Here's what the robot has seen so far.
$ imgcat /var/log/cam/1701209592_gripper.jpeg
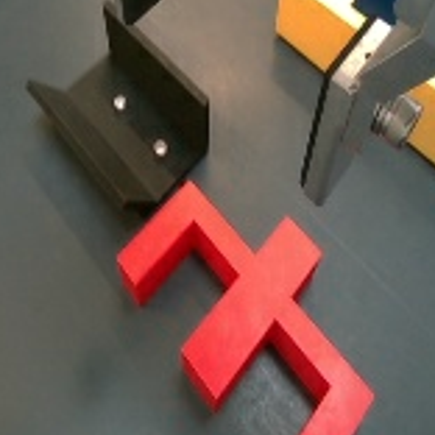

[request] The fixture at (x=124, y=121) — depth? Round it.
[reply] 36 cm
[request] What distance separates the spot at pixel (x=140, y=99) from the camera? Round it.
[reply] 37 cm
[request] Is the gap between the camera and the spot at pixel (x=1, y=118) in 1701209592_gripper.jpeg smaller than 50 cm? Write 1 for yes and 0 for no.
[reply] 1
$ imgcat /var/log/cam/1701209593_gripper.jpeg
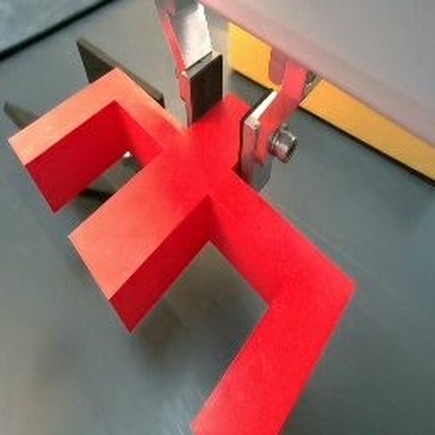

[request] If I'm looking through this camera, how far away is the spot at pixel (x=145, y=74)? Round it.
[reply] 32 cm
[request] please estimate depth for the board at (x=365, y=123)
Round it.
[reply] 24 cm
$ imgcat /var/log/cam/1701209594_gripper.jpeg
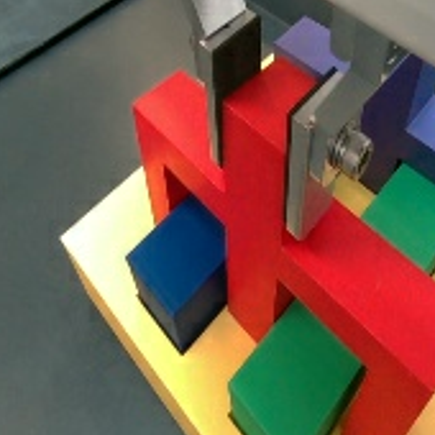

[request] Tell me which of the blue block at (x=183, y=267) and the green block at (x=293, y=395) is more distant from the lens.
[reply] The blue block
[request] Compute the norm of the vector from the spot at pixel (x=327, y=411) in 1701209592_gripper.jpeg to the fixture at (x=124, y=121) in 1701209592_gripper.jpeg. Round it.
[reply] 22 cm
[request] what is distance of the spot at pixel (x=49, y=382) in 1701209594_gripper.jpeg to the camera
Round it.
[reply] 26 cm
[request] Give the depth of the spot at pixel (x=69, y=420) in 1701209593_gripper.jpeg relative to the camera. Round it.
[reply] 15 cm
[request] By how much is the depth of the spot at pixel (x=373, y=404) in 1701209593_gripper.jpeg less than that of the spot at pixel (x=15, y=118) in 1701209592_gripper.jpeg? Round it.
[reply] 21 cm
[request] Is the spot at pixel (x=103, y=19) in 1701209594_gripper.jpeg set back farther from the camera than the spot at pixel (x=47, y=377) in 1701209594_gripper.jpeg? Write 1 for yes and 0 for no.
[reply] 1
